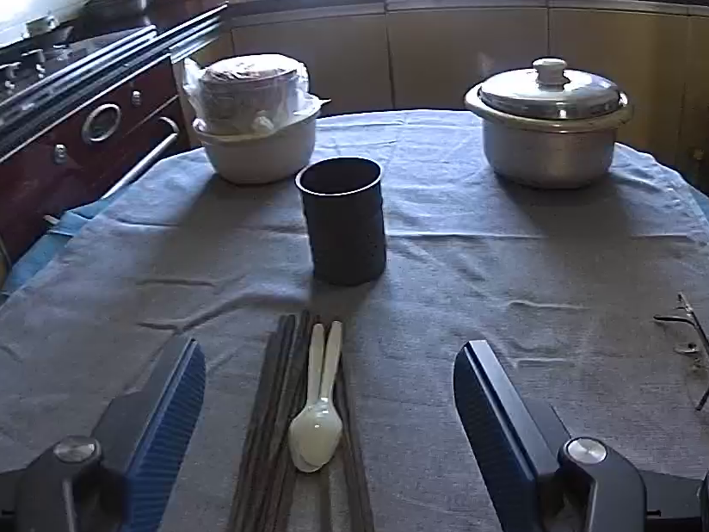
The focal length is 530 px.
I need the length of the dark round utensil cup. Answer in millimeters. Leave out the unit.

128

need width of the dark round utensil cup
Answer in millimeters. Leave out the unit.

72

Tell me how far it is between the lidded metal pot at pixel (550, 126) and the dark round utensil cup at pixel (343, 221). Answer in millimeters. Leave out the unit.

265

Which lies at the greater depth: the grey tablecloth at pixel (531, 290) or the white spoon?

grey tablecloth

